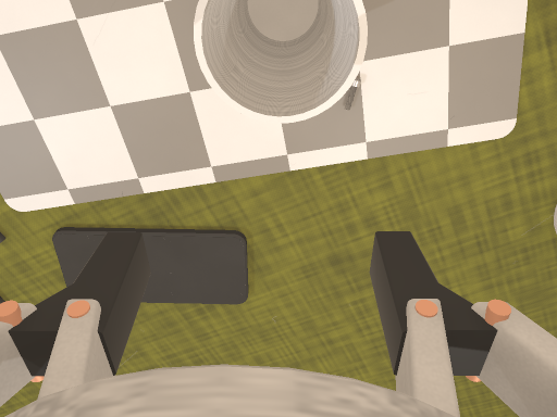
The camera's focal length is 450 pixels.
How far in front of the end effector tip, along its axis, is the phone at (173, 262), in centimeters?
about 16.9 cm

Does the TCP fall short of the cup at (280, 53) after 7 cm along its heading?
yes

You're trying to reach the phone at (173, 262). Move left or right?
left

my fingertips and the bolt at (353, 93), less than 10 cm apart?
no

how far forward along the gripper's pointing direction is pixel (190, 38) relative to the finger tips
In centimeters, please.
about 18.4 cm

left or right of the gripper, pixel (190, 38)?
left

